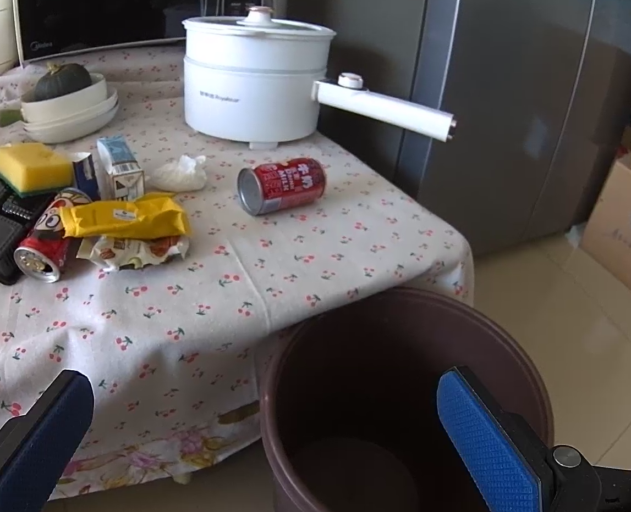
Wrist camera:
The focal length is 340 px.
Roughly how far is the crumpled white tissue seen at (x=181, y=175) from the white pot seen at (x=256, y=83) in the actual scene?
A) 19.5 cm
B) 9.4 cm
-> A
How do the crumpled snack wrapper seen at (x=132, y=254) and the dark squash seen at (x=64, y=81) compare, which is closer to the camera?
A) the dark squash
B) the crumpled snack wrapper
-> B
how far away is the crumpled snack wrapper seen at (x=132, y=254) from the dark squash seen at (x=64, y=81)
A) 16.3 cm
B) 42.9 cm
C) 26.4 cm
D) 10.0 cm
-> B
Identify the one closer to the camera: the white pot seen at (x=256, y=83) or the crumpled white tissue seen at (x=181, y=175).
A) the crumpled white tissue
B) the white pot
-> A
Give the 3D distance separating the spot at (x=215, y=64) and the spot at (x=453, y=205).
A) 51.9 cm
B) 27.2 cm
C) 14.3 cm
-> A
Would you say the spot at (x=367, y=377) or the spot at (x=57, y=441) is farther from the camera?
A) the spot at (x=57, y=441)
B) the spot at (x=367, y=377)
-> B
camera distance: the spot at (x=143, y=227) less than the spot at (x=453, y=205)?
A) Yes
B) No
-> A
